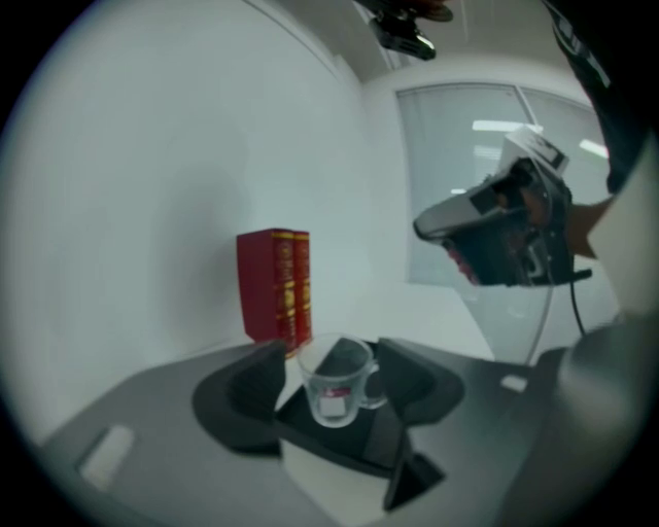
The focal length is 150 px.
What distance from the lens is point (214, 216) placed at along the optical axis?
0.987 feet

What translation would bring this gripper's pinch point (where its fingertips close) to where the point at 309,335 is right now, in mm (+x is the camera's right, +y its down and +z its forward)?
(-59, 116, 237)

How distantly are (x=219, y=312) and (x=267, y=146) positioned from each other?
0.486 m

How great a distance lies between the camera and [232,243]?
34.3cm

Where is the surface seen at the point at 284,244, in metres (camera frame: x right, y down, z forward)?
(-0.086, -0.036, 0.278)

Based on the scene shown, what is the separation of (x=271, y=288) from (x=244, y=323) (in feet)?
0.630

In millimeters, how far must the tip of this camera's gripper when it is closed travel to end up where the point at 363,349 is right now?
79

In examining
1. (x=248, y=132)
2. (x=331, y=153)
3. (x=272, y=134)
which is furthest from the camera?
(x=331, y=153)

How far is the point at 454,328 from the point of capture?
0.367 meters

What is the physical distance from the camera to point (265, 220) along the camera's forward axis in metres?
0.418

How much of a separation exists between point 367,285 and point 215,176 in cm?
88.1

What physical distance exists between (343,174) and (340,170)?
0.105 ft

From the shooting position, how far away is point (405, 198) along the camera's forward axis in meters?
0.939

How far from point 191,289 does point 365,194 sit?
1019mm

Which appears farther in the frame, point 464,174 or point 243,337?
point 464,174

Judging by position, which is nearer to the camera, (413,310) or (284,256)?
(284,256)

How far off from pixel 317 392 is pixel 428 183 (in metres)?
1.189

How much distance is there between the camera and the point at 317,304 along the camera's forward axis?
621 millimetres

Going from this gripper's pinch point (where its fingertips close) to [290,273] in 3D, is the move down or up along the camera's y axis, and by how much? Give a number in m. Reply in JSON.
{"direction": "up", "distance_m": 0.035}

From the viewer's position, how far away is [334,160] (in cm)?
67.0

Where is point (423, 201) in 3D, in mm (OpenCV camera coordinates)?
(611, -414, 894)

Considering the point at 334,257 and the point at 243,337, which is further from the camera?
the point at 334,257

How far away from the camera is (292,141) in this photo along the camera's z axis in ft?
1.515

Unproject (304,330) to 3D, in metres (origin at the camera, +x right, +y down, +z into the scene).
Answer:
(-0.061, 0.153, 0.334)

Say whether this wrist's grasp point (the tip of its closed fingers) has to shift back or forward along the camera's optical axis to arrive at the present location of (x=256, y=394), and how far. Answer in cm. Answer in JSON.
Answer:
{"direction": "back", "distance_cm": 5.2}

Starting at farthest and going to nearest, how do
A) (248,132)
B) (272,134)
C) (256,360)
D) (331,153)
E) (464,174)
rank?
(464,174)
(331,153)
(272,134)
(248,132)
(256,360)

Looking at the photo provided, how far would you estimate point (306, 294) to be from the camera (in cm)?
33.8
